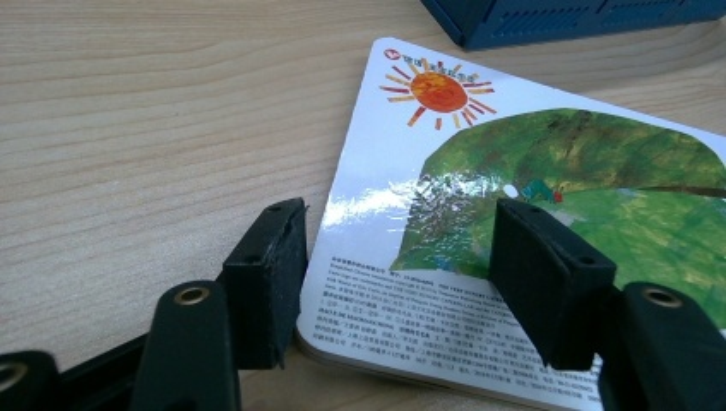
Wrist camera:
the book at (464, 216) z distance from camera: 10.8 cm
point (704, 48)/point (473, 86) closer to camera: point (473, 86)
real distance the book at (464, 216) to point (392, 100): 6.1 cm
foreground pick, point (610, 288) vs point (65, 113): point (610, 288)
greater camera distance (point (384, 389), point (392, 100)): point (392, 100)
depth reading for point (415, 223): 10.2 cm
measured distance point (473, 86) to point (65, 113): 15.0 cm
